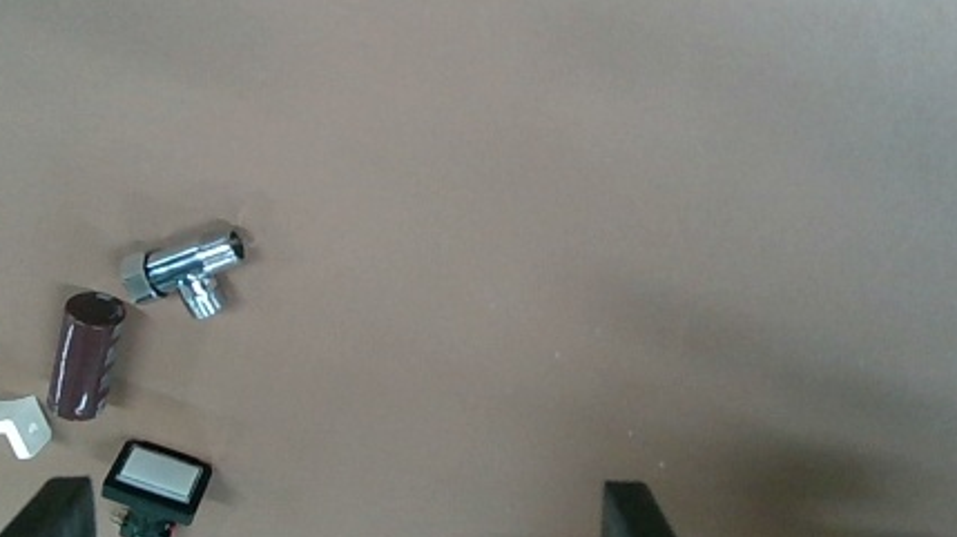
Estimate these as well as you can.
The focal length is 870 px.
Whats the length of the brown cylinder
Answer in cm. Use a full sentence. -> Judging from the image, the brown cylinder is about 6.7 centimeters long.
the brown cylinder, width
Answer in cm. Tell me briefly. -> In reality, the brown cylinder is 2.8 centimeters wide.
Give me the direct distance from the black switch at [159, 484] to the metal fitting at [195, 268]. Answer in cm. Use a full sentence. -> Measured point to point, the black switch and the metal fitting are 12.7 centimeters apart.
What's the range from the camera to the black switch? Answer in cm. Use a full sentence. -> By my estimate, the black switch is 45.3 centimeters from the camera.
How far is the metal fitting from where the picture was taken? Answer in cm. Use a full sentence. -> Measured from the camera, the metal fitting is 41.2 centimeters away.
